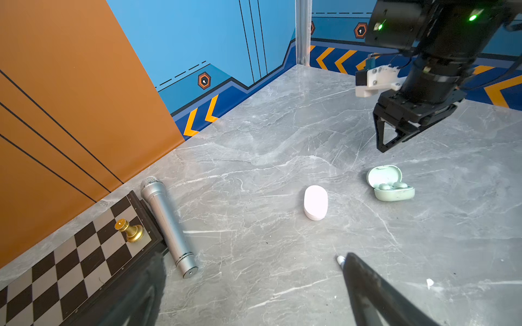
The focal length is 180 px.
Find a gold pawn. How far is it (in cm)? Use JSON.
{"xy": [130, 230], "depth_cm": 31.7}
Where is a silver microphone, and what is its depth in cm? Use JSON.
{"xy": [167, 223], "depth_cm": 34.6}
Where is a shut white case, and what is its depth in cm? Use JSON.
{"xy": [316, 202], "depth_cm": 32.6}
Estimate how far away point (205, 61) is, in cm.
53.1
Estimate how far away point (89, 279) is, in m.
0.298
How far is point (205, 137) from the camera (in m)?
0.556
